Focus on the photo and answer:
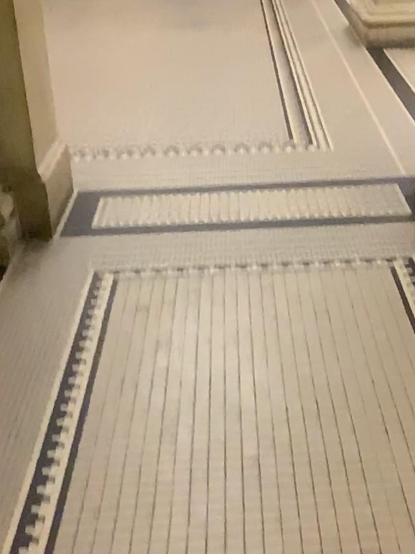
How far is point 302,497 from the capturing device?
247cm

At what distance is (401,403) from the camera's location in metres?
2.85

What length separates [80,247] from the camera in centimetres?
410

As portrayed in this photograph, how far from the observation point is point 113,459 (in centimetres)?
268

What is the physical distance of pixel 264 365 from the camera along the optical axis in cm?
311

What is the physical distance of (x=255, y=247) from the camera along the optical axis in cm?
402

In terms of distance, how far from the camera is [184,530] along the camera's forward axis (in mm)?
2381

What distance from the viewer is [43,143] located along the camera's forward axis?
14.1 feet

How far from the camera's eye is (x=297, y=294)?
359 centimetres
